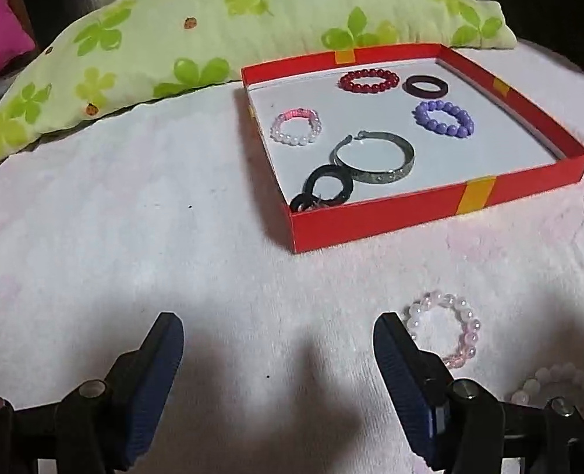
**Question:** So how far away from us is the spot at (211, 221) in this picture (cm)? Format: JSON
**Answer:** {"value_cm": 25.3}

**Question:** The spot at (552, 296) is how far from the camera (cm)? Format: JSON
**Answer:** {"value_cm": 17.5}

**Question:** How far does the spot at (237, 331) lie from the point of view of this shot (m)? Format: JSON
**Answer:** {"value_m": 0.191}

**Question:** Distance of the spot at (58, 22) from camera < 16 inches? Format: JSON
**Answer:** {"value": false}

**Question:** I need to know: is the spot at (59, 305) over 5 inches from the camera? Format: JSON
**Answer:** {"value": true}

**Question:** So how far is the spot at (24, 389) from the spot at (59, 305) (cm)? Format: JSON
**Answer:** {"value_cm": 6.7}

